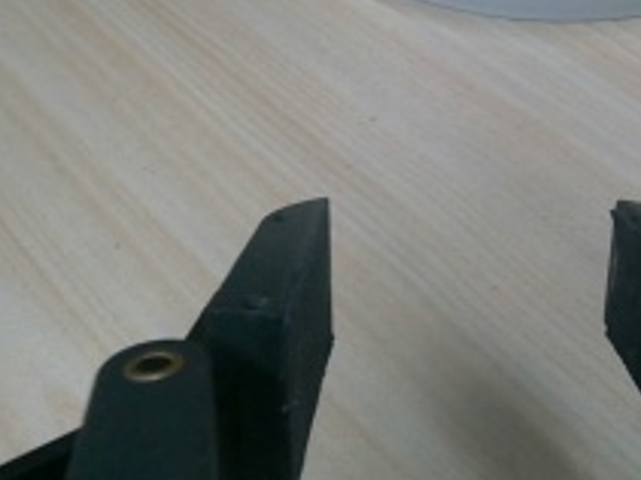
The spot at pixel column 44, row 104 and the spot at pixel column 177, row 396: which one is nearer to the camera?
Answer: the spot at pixel column 177, row 396
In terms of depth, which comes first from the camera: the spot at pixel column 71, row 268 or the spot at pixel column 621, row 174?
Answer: the spot at pixel column 621, row 174
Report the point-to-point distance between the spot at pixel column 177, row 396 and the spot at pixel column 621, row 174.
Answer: 121 millimetres
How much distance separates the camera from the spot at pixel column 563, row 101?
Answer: 159 millimetres
